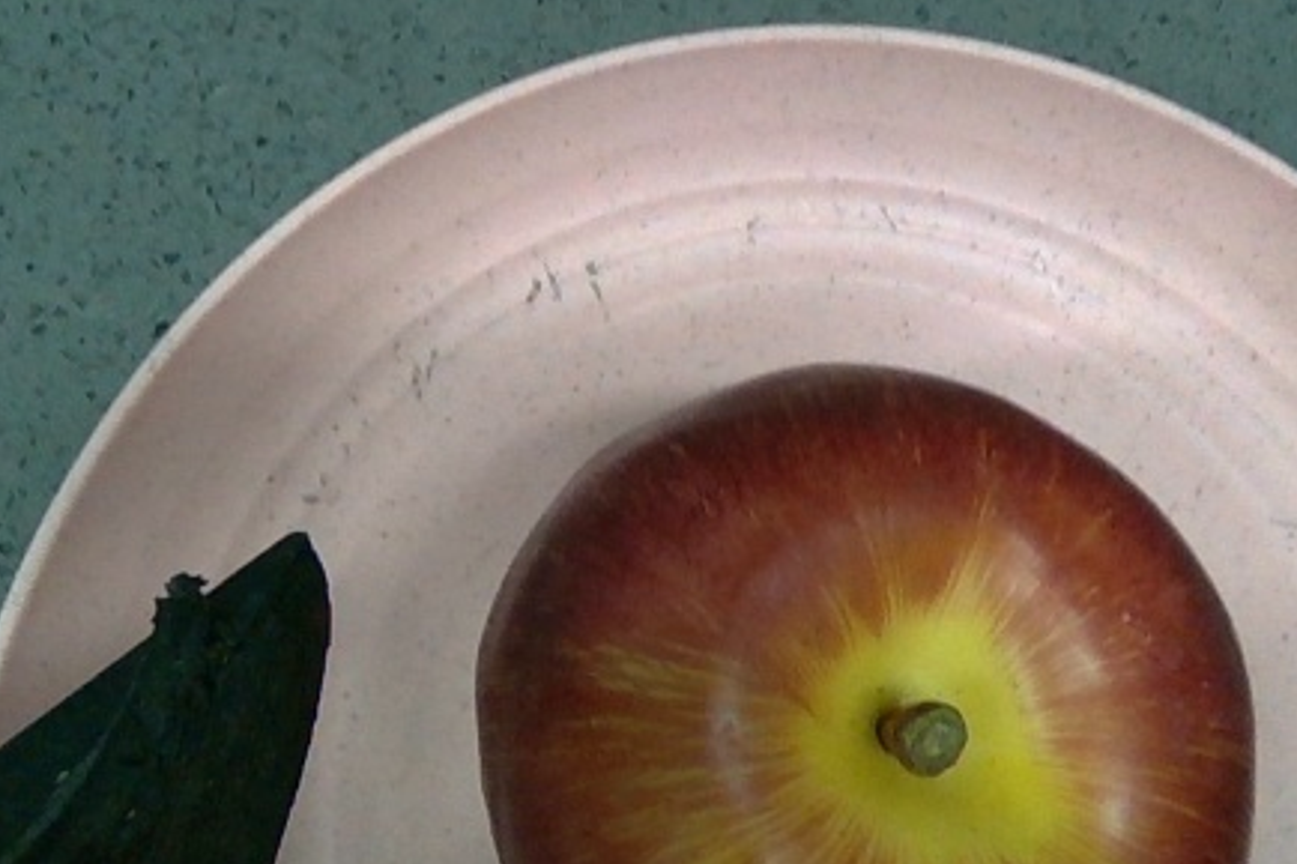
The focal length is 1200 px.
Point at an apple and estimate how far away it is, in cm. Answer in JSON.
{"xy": [868, 739], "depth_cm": 9.9}
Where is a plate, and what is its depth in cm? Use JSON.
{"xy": [641, 228], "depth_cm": 18.5}
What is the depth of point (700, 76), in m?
0.18
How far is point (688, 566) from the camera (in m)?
0.10
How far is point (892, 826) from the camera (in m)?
0.10
